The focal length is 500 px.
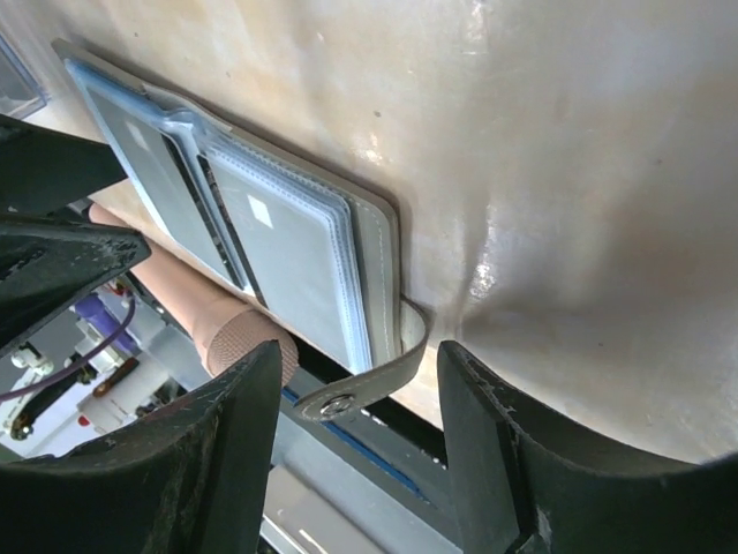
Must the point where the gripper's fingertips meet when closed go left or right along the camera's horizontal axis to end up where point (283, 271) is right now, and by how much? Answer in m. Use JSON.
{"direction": "left", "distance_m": 0.027}

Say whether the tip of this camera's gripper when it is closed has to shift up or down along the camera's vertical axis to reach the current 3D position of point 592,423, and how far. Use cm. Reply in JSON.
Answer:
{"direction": "down", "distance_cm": 1.8}

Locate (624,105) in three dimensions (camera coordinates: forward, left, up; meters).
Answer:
(0.071, -0.037, 0.025)

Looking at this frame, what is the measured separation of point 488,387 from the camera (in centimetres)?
10.4

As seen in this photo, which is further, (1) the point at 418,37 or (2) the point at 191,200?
(2) the point at 191,200

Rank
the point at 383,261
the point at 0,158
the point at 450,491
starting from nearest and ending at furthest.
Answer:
1. the point at 383,261
2. the point at 0,158
3. the point at 450,491

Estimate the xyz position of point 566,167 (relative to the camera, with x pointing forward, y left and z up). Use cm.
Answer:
(8.5, -3.4, 1.9)

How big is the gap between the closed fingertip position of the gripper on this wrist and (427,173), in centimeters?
6.1

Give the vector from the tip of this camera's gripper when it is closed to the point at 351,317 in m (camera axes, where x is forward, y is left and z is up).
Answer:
(0.011, 0.003, 0.008)

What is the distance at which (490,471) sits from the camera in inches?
3.46

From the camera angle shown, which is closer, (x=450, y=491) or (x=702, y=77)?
(x=702, y=77)

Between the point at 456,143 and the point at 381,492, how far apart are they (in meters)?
0.326

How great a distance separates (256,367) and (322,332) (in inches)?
2.90

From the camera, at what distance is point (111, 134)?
0.652ft

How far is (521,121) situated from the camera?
0.277 feet

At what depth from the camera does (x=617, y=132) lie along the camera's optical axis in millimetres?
74

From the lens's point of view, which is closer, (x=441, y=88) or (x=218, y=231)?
(x=441, y=88)

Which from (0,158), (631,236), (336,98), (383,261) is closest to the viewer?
(631,236)

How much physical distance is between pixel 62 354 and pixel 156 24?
4.681ft

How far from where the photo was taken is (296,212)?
135 mm

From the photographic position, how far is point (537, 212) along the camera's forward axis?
9.6 centimetres

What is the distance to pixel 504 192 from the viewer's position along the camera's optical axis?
9.8cm

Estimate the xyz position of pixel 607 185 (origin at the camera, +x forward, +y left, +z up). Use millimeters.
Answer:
(82, -39, 15)

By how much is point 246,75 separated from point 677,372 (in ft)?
0.401

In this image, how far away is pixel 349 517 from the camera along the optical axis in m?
0.597

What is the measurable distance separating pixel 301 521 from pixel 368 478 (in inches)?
12.56

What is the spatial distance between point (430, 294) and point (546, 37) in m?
0.082
